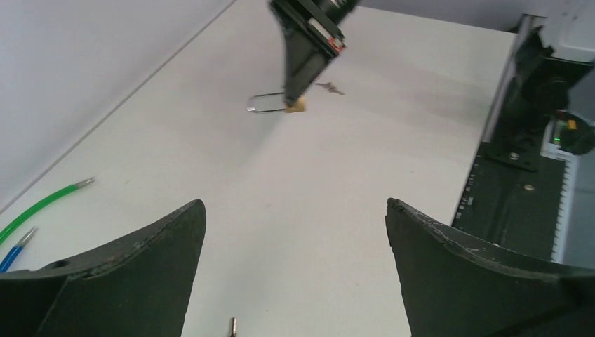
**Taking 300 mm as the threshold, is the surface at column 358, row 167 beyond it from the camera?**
yes

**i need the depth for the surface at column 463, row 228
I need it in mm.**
422

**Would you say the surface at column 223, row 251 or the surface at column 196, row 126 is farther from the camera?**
surface at column 196, row 126

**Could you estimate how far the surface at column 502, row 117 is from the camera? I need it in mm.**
501

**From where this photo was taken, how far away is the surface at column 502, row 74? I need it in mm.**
569

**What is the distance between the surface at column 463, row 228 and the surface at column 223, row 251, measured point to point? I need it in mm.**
349

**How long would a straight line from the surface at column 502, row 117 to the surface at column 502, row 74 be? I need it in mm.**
125

